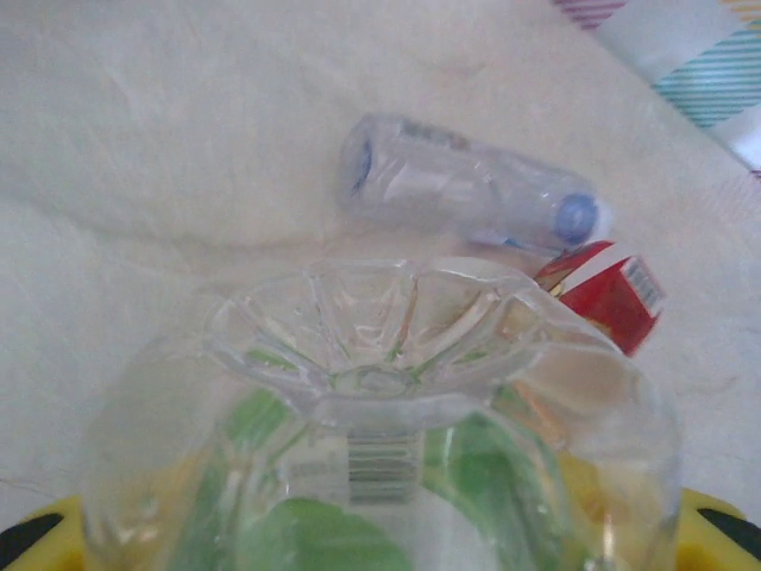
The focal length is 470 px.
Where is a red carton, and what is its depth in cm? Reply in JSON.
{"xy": [601, 280], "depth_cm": 26.3}
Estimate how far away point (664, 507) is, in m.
0.063
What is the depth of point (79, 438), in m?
0.188
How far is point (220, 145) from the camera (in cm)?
24.2
